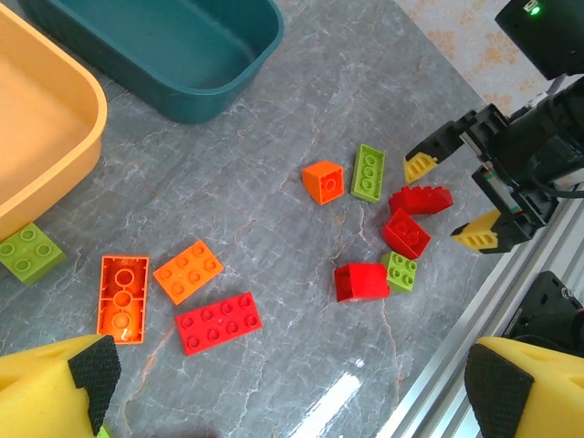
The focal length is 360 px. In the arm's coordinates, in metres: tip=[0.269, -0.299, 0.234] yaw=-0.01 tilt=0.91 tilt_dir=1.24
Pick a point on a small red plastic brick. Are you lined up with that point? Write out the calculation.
Small red plastic brick: pixel (205, 328)
Spot straight below the gripper: (192, 362)
Offset right in the image: about 0.006 m
Offset up in the image: about 0.025 m
Image right, in the arm's axes = (cos(yaw), sin(yaw)) = (cos(-0.01), sin(-0.01)) = (1.000, -0.010)
Image up, in the arm's axes = (-sin(yaw), cos(yaw)) = (0.010, 1.000)
Move = offset right * image right + offset up * image up = 0.006 * (1.000, -0.010) + 0.025 * (0.010, 1.000) = (0.006, 0.025) m
Target = tip + move = (0.269, -0.299) + (0.006, 0.025) = (0.275, -0.274) m
Length of the move = sqrt(0.006^2 + 0.025^2) = 0.026 m
Lined up (within 0.02 m)? 0.026 >= 0.02, so no
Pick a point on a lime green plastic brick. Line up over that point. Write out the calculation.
Lime green plastic brick: pixel (370, 163)
Spot straight below the gripper: (192, 362)
Offset right in the image: about 0.179 m
Offset up in the image: about 0.213 m
Image right, in the arm's axes = (cos(yaw), sin(yaw)) = (cos(-0.01), sin(-0.01)) = (1.000, -0.010)
Image up, in the arm's axes = (-sin(yaw), cos(yaw)) = (0.010, 1.000)
Move = offset right * image right + offset up * image up = 0.179 * (1.000, -0.010) + 0.213 * (0.010, 1.000) = (0.181, 0.211) m
Target = tip + move = (0.269, -0.299) + (0.181, 0.211) = (0.450, -0.088) m
Length of the move = sqrt(0.181^2 + 0.211^2) = 0.278 m
Lined up before the move (within 0.02 m)? 0.278 >= 0.02, so no
